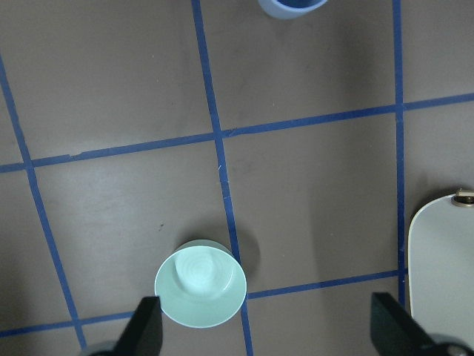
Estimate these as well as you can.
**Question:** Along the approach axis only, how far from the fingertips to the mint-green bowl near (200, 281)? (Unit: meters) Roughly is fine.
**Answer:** 0.32 meters

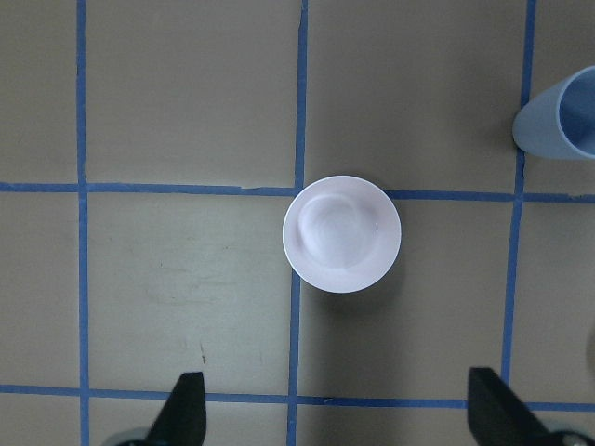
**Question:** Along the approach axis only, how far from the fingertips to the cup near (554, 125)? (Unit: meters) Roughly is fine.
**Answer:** 0.23 meters

